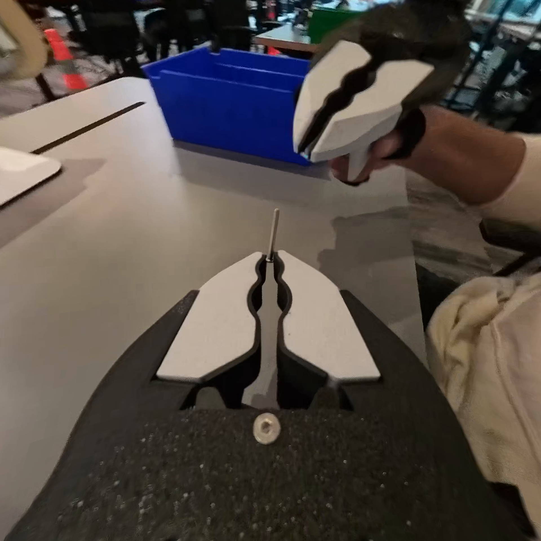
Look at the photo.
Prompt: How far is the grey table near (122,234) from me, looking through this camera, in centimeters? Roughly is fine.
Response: 27 centimeters

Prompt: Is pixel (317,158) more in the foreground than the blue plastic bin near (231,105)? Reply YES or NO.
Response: YES

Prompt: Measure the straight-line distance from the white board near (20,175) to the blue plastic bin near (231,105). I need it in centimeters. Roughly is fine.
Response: 32 centimeters

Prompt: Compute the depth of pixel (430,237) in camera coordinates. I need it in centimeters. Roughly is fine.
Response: 139 centimeters

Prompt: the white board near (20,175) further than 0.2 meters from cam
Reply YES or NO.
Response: YES

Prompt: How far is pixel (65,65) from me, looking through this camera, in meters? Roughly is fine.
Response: 1.24 meters

